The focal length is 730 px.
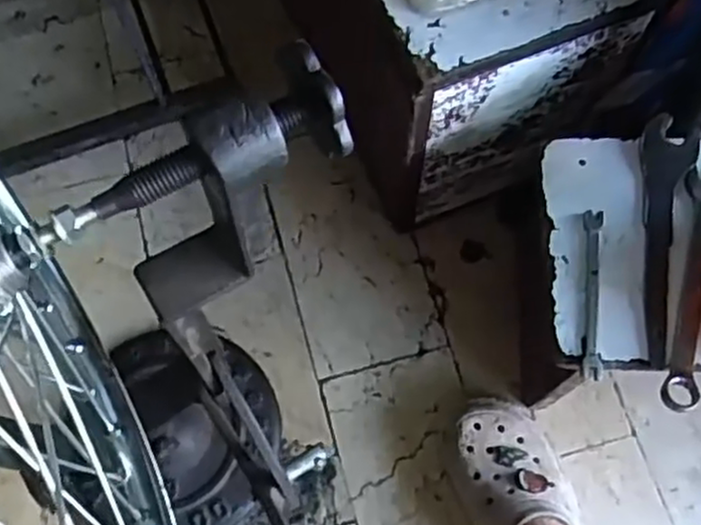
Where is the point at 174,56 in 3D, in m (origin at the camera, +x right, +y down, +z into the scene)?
(-0.233, -0.272, 0.958)

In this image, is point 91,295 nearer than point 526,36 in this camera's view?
No

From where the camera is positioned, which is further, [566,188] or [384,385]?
[384,385]

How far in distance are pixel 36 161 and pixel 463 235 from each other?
1.621 ft

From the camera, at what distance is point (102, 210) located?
1.099 ft

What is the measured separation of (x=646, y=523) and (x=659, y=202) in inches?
13.58

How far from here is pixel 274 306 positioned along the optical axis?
0.814 m

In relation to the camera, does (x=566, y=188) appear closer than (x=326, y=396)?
Yes

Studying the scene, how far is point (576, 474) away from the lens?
2.449ft

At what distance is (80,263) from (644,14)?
608mm

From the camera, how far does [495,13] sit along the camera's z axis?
58.3cm

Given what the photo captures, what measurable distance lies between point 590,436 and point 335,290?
0.312 metres

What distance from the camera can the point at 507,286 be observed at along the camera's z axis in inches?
31.62

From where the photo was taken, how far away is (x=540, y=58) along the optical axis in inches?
23.79

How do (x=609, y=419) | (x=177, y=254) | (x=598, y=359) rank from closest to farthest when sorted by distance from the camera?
(x=177, y=254)
(x=598, y=359)
(x=609, y=419)

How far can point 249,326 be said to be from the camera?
81.3 centimetres

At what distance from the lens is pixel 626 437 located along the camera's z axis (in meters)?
0.749

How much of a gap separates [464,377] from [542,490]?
5.78 inches

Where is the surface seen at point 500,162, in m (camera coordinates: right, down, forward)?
(0.156, -0.104, 0.755)

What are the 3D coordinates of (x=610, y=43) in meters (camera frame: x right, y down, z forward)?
(0.226, -0.189, 0.629)

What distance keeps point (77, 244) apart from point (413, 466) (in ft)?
1.413

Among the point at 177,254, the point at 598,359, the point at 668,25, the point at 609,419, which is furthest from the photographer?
the point at 609,419

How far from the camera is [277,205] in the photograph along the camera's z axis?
84.6cm
